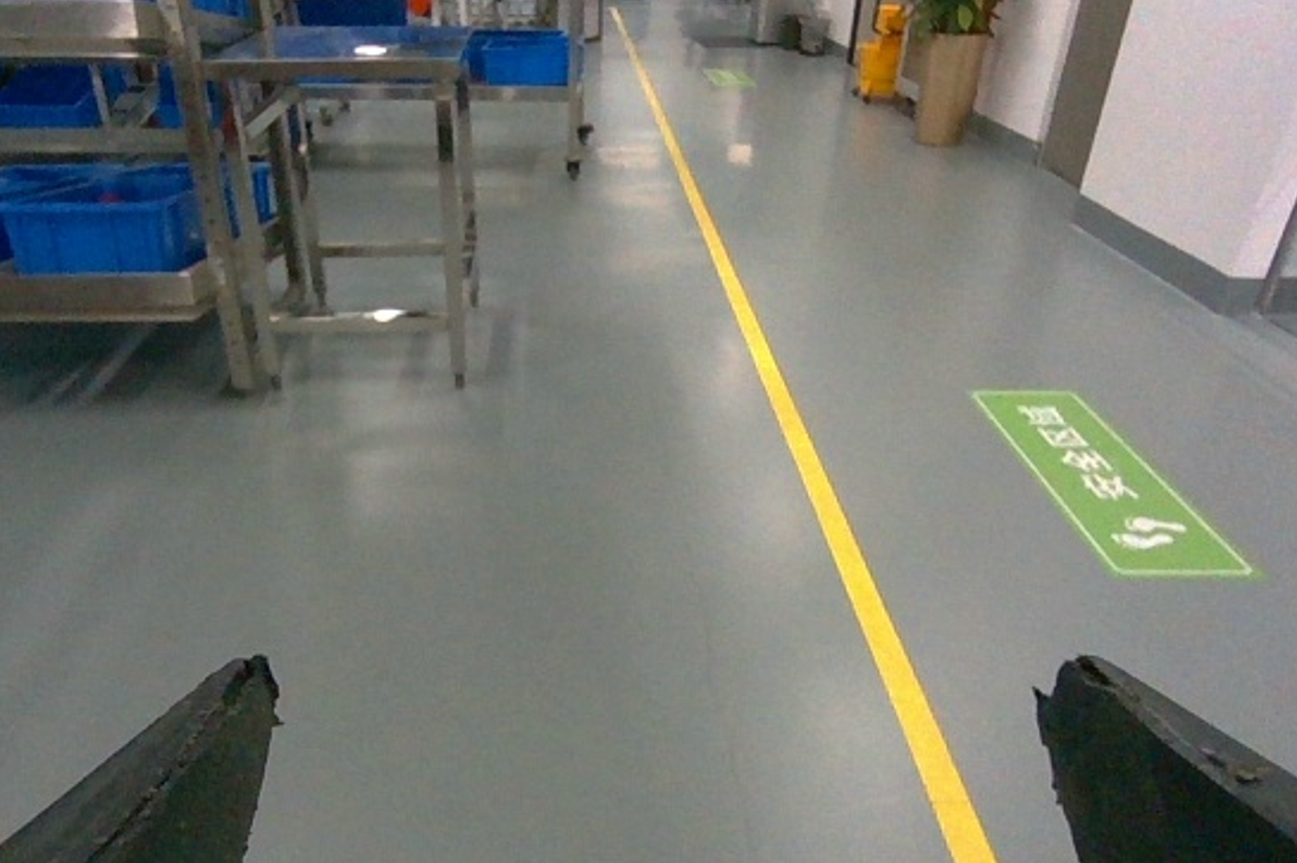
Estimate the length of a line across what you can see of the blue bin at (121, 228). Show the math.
Real size ≈ 38.9 cm
Edge pixels: (16, 254), (196, 210)
Apparent size = √((196 - 16)² + (254 - 210)²) = 185 px
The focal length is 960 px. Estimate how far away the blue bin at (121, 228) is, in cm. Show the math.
Distance from the camera = focal length × real size / apparent size = 960 × 38.9 / 185 = 201.9 cm
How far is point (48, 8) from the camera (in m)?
1.822
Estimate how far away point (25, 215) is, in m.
2.039
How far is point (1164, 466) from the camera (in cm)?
213.1
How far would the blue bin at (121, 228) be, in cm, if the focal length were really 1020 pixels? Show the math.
Distance from the camera = focal length × real size / apparent size = 1020 × 38.9 / 185 = 214.5 cm
